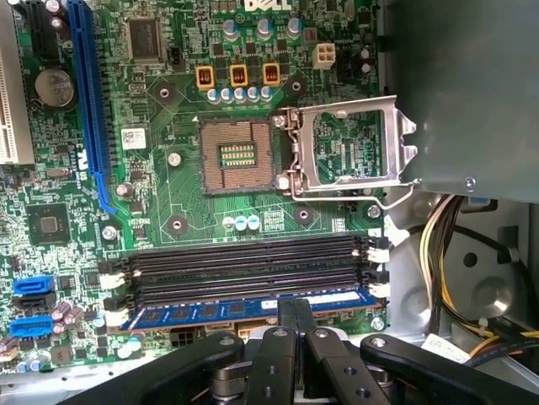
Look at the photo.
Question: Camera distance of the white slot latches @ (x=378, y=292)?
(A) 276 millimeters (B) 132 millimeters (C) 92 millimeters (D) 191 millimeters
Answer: D

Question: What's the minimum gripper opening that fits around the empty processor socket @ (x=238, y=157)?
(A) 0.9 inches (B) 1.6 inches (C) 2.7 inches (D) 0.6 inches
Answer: B

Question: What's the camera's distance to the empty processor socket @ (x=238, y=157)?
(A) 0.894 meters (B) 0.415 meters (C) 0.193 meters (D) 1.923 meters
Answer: C

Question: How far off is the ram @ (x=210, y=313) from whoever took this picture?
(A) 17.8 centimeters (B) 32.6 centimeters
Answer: A

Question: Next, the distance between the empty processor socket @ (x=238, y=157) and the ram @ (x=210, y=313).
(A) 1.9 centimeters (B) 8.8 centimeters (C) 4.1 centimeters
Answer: B

